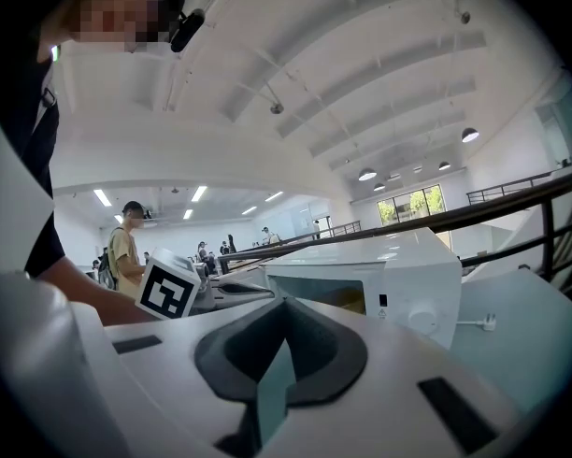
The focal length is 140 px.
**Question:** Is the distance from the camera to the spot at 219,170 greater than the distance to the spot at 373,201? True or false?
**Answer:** false

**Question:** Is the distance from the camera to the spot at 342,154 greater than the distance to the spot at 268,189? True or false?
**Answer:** true

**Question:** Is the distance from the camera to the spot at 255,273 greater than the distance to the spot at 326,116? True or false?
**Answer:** false

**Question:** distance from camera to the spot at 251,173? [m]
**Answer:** 2.65 m

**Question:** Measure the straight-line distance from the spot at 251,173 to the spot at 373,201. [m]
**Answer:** 4.95 m

